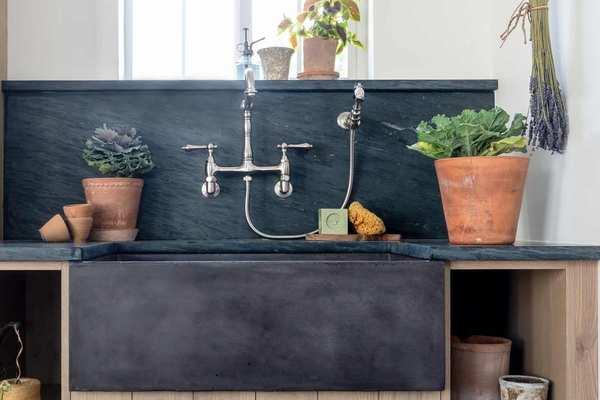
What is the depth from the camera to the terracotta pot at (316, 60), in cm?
222.9
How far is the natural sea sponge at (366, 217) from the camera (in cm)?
209.8
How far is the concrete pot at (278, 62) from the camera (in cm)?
223.8
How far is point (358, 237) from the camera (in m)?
2.115
